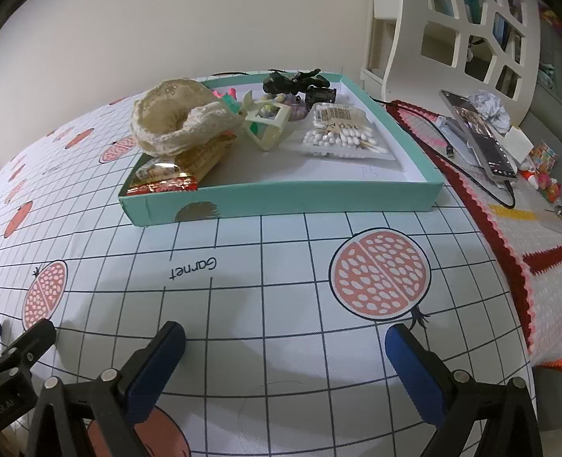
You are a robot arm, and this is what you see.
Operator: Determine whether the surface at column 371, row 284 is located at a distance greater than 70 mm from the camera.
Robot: Yes.
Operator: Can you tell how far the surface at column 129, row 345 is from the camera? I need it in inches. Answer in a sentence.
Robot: The surface at column 129, row 345 lies at roughly 4.1 in from the camera.
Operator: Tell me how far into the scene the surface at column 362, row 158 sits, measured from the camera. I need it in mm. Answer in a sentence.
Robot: From the lens, the surface at column 362, row 158 is about 211 mm away.
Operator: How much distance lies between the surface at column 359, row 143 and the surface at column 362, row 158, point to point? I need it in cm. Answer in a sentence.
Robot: The surface at column 362, row 158 lies at a distance from the surface at column 359, row 143 of about 2.5 cm.
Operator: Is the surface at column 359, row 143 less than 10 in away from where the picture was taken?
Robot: Yes.
